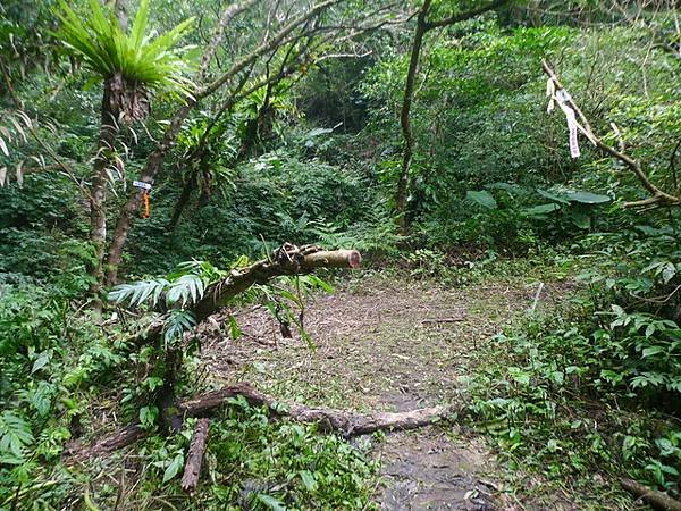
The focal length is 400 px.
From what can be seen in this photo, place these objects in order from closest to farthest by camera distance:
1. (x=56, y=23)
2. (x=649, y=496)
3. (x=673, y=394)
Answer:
1. (x=649, y=496)
2. (x=673, y=394)
3. (x=56, y=23)

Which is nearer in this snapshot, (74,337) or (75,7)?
(74,337)

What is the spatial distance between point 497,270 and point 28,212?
16.8 ft

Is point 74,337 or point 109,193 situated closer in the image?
point 74,337

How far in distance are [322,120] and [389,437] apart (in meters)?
9.01

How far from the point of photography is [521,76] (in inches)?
231

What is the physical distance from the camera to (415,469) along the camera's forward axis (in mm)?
2018

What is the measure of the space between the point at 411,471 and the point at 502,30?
678cm

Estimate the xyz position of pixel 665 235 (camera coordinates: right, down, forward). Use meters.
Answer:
(2.24, -0.14, 2.76)

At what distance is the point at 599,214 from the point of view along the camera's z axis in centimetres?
527

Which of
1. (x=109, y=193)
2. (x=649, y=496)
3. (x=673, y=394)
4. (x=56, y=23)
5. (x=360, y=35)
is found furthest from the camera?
(x=360, y=35)

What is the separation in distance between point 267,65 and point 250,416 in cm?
381

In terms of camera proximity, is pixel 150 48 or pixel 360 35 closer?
pixel 150 48

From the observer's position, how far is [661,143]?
114 inches

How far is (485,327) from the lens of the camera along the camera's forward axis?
3510 mm

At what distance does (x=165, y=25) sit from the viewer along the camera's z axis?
5.88m

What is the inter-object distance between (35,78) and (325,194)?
4.21 metres

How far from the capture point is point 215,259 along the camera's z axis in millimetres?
5113

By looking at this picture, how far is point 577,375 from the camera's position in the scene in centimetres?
246

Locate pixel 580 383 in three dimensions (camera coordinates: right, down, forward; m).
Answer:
(1.46, 0.77, 2.43)

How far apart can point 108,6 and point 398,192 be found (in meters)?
4.09

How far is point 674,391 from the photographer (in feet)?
7.24

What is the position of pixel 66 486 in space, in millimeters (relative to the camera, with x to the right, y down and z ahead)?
(-1175, 990, 1717)
